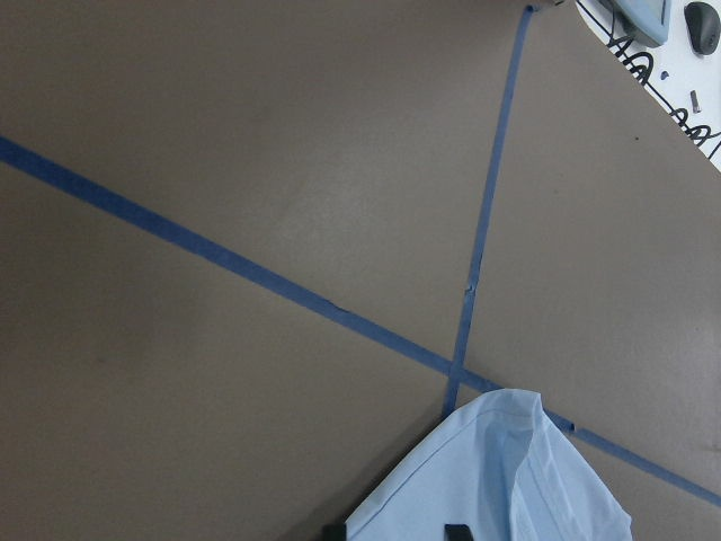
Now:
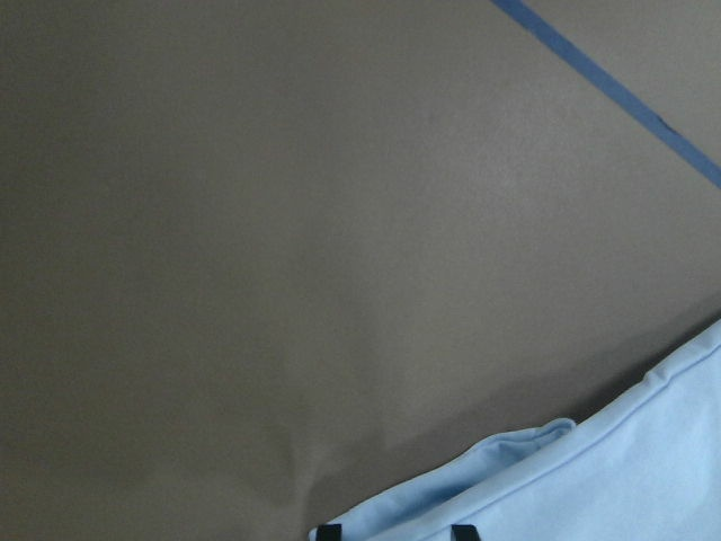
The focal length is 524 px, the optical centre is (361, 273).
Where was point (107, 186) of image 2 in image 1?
out of view
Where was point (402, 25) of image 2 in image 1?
[51, 297]
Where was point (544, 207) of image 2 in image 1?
[215, 428]
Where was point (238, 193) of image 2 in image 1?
out of view
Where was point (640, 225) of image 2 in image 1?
[310, 416]
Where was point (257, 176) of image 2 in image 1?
out of view
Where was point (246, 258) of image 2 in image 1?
out of view
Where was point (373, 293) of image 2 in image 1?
out of view
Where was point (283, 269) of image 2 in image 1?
out of view
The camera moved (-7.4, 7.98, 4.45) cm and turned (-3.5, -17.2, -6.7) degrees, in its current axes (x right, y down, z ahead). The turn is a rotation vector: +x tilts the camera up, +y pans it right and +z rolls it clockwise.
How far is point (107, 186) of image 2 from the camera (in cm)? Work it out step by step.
In image 1: out of view, so can't triangulate
Depth: about 16.3 cm
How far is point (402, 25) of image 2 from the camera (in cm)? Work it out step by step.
In image 1: (51, 297)
Lens distortion: small
With the camera's turn undone = (51, 297) rotated by (3.5, 17.2, 6.7) degrees = (237, 240)
Shift in y = 240 - 25 = 215 px
Pixels from centre = 240 - 273 = -33 px
Depth = (focal length * move down - pixels from centre * move ahead) / shift = (524 * 7.98 - (-33) * 4.45) / 215 = (4181.52 - (-146.85)) / 215 = 4328.37 / 215 = 20.1 cm
